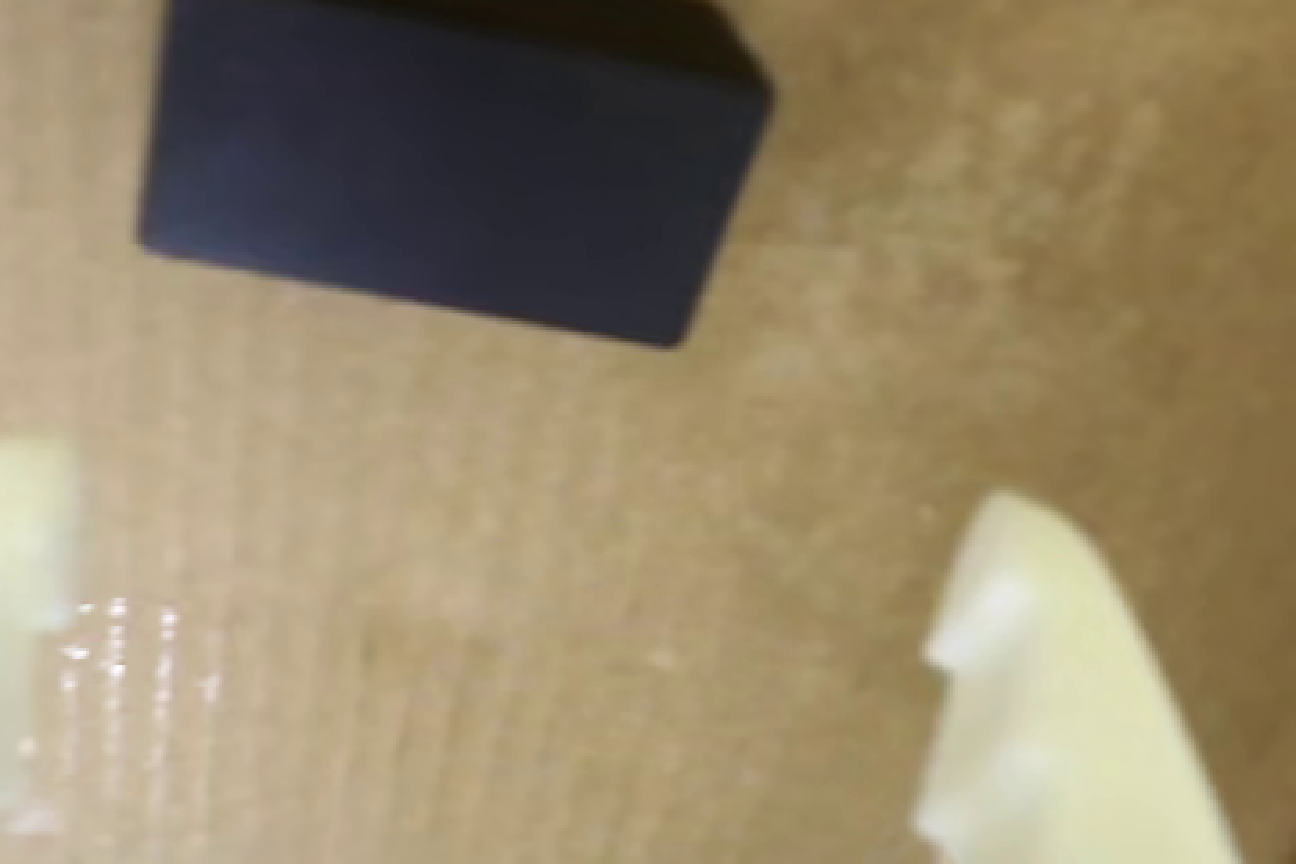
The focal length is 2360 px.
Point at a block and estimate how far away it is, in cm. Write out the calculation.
Pixel: (450, 123)
Edges: (161, 69), (743, 182)
Size in pixels = √((743 − 161)² + (182 − 69)²) = 593 px
Real size ≈ 3.4 cm
Distance from the camera = focal length × real size ÷ size in pixels = 2360 × 3.4 ÷ 593 = 13.5 cm
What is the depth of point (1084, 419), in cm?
17.4
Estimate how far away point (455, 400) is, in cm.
17.0
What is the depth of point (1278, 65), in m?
0.156
